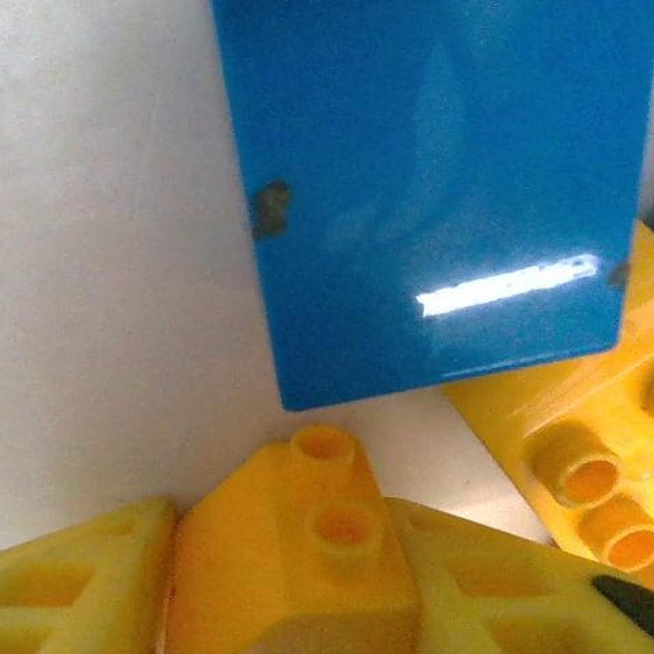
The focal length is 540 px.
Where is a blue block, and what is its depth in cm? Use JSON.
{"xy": [440, 153], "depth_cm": 3.9}
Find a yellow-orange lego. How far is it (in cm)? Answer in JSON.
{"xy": [292, 564], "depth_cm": 6.5}
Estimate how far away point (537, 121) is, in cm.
3.9
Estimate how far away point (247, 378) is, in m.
0.08
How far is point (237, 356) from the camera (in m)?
0.08
